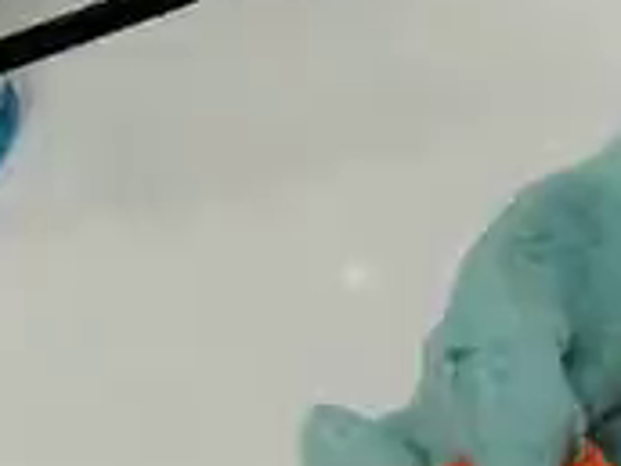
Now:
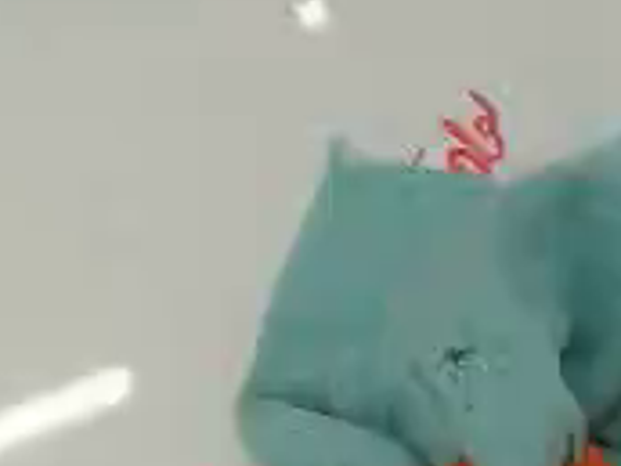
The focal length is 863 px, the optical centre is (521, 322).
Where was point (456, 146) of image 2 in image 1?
hidden
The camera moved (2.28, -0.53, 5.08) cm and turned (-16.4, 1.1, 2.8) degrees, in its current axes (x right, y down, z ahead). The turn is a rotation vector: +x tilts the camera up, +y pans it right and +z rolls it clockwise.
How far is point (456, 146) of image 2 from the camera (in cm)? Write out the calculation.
Same point in image 1: hidden, so can't triangulate
Depth by eye ~ 29.6 cm
